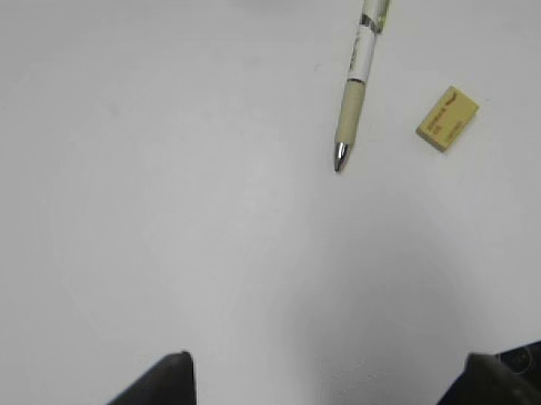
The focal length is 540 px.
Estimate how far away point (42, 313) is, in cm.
32.0
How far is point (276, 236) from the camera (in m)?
0.309
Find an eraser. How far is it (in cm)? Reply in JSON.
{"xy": [447, 117], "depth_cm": 29.7}
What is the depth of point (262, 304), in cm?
30.5
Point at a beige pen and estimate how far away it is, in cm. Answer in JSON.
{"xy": [354, 95], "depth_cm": 30.5}
